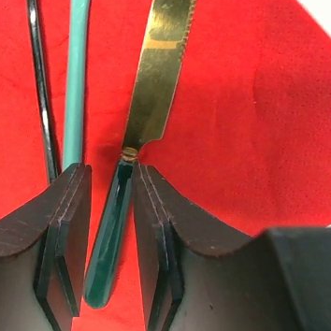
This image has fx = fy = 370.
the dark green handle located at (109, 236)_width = 1 centimetre
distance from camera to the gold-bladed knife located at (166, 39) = 14 centimetres
